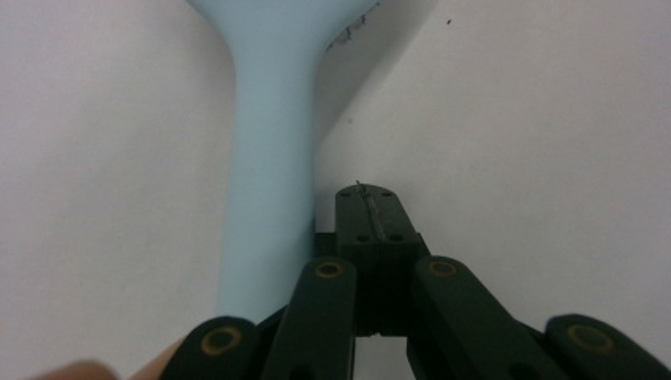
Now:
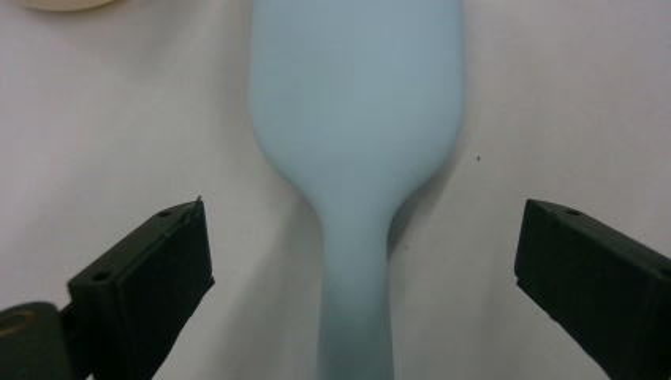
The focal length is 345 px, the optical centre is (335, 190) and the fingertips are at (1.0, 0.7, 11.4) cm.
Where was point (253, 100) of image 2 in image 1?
out of view
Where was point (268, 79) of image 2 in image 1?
out of view
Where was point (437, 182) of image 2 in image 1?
[393, 46]
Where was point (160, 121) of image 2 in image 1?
out of view
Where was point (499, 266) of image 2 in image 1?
[458, 150]
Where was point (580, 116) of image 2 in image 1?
out of view
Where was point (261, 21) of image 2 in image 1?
out of view
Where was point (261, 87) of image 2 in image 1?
out of view
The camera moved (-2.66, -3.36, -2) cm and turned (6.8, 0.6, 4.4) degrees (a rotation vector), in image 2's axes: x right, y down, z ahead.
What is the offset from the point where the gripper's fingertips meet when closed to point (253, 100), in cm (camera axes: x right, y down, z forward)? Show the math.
Same point in image 1: out of view, so can't triangulate
Depth ≈ 10.7 cm
Right of the camera = (x - centre x) * depth / focal length = (253 - 335) * 10.7 / 345 = -2.5 cm
Down from the camera = (y - centre y) * depth / focal length = (100 - 190) * 10.7 / 345 = -2.8 cm
Offset = (right, down, depth) - fingertips = (-2.5, -2.8, 10.7) - (1.0, 0.7, 11.4) = (-3.5, -3.5, -0.7) cm
Between the fingers? no
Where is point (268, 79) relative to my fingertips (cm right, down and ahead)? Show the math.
Same point in image 1: out of view, so can't triangulate
Depth ≈ 10.4 cm
Right of the camera = (x - centre x) * depth / focal length = (268 - 335) * 10.4 / 345 = -2.0 cm
Down from the camera = (y - centre y) * depth / focal length = (79 - 190) * 10.4 / 345 = -3.3 cm
Offset = (right, down, depth) - fingertips = (-2.0, -3.3, 10.4) - (1.0, 0.7, 11.4) = (-3.0, -4.0, -1.0) cm
Between the fingers? no
